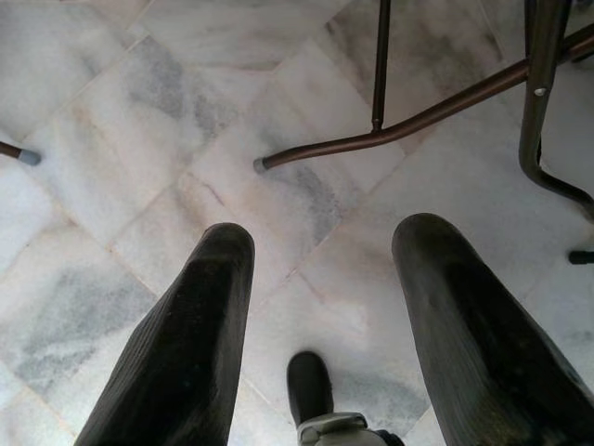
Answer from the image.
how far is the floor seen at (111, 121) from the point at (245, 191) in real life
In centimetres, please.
30 centimetres

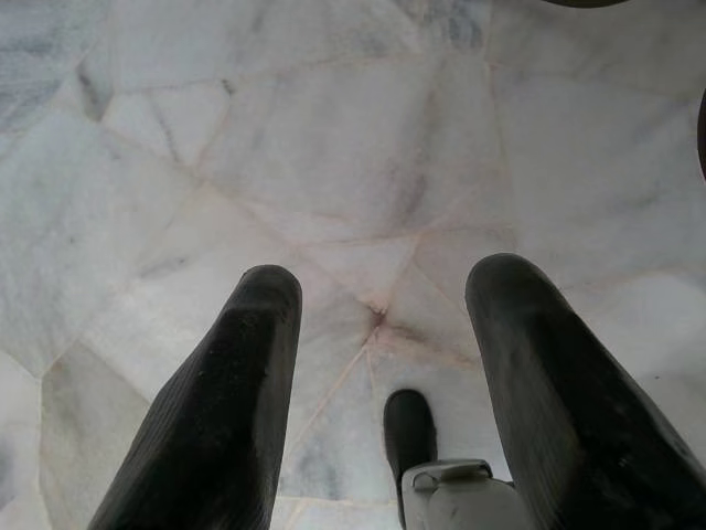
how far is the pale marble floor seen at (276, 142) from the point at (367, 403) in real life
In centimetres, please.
42 centimetres

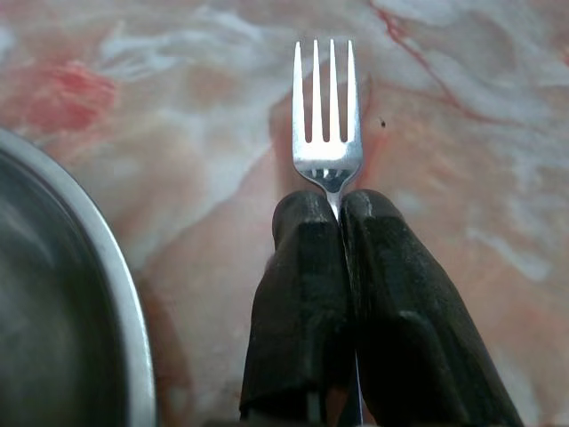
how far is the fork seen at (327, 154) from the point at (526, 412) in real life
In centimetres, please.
10 centimetres

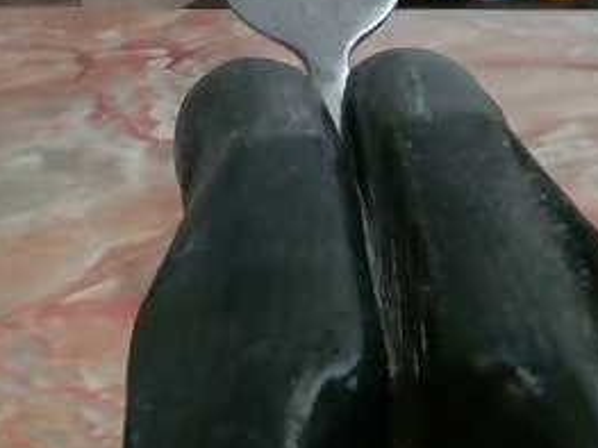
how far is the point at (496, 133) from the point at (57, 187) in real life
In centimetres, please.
50 centimetres

